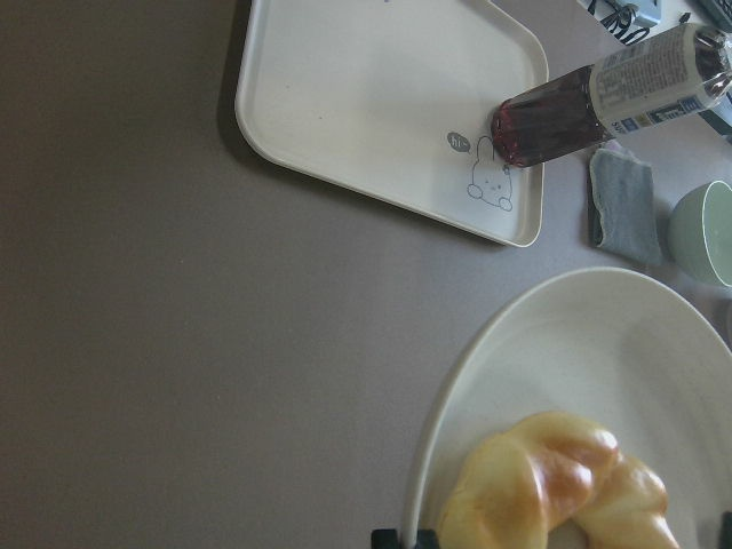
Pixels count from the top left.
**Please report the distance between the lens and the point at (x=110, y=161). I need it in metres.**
0.296 m

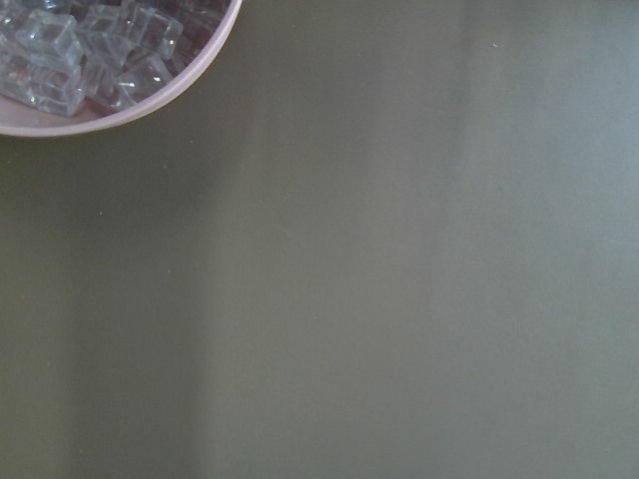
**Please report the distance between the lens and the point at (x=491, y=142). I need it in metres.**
0.317 m

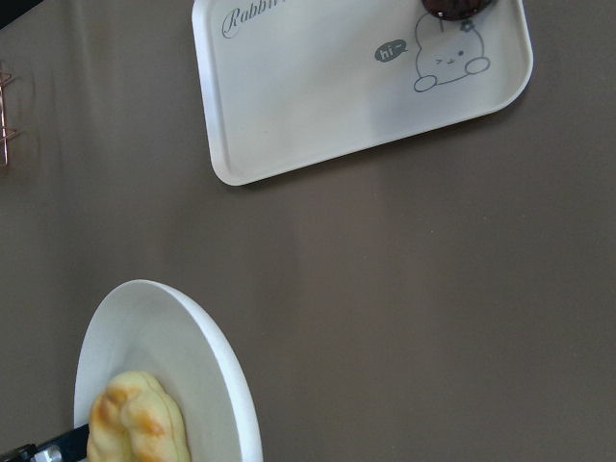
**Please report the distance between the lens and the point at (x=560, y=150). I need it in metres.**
0.321 m

